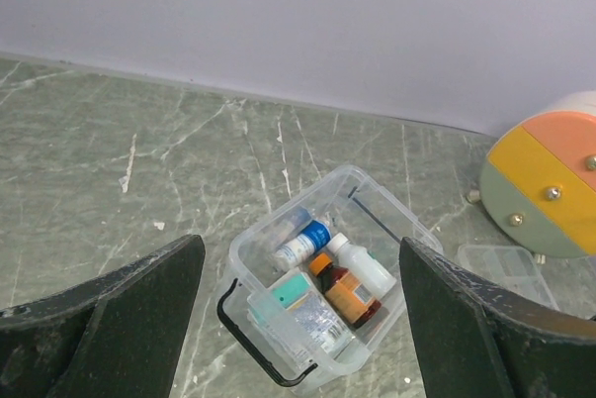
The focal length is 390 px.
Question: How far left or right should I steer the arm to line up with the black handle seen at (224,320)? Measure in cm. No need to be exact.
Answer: left 9 cm

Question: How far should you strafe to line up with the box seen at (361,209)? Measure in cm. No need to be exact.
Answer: right 6 cm

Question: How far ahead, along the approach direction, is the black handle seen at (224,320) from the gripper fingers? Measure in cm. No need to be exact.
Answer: approximately 7 cm

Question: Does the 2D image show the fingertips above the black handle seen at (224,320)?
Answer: yes

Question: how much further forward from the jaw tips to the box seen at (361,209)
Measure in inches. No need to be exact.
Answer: approximately 10 in

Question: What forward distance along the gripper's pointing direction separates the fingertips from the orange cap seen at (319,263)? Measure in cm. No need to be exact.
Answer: approximately 17 cm

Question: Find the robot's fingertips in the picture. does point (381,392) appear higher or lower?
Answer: lower

